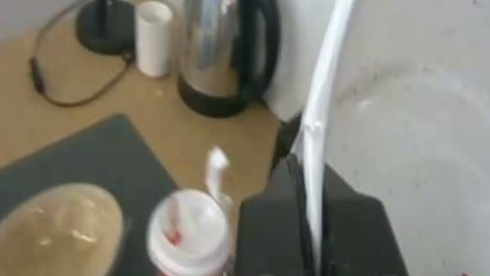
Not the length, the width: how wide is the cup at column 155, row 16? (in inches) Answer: approx. 2.6in
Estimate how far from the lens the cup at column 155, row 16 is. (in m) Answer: approx. 0.836m
